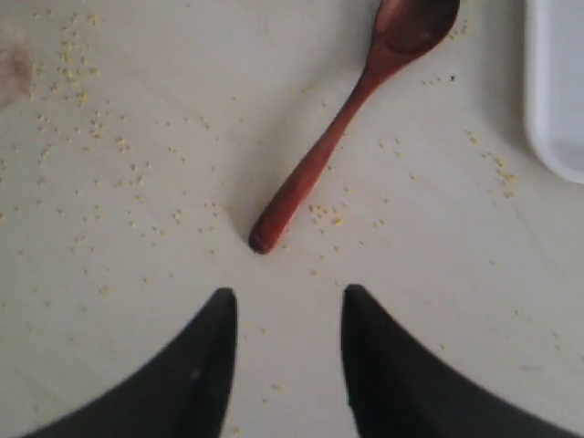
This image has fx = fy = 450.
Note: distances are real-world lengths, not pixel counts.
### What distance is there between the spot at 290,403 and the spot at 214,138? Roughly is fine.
approx. 146 mm

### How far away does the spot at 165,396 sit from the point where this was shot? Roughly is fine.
approx. 69 mm

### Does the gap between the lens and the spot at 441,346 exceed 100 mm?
yep

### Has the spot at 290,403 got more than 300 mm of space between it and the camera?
nope

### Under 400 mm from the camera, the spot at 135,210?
yep

